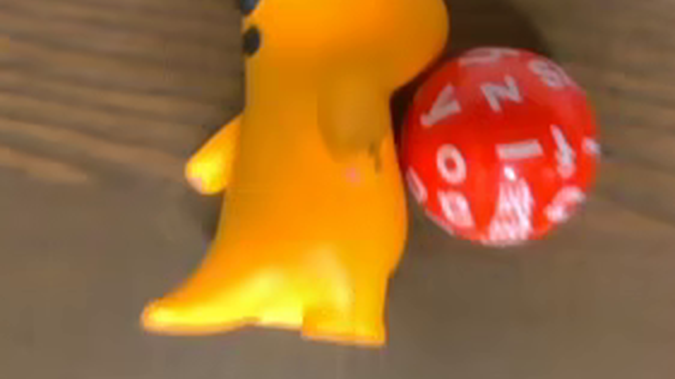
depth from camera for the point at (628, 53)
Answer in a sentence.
The estimated depth of the point at (628, 53) from the camera is 30.1 centimetres.

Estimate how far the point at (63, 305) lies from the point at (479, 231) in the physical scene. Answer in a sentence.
The vector from the point at (479, 231) to the point at (63, 305) has a length of 15.5 centimetres.

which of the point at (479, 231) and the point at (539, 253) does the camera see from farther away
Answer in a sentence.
Checking the point at (479, 231) against the point at (539, 253), the farther from the camera turns out to be the point at (539, 253).

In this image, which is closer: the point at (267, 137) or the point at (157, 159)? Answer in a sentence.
Looking at the point at (267, 137) and the point at (157, 159), the camera sits closer to the point at (267, 137).

